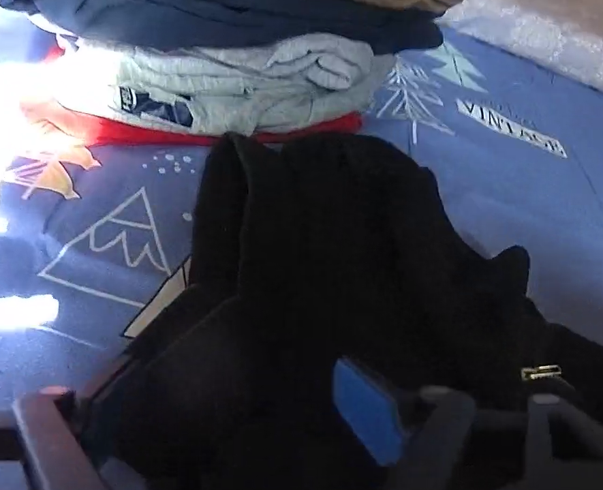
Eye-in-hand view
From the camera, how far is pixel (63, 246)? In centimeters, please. approx. 27.5 cm
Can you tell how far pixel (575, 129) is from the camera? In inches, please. approx. 24.9 in
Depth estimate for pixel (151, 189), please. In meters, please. approx. 0.325 m
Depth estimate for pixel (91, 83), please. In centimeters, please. approx. 31.1 cm
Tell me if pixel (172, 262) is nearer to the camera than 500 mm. yes
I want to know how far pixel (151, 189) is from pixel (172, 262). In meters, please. approx. 0.062 m
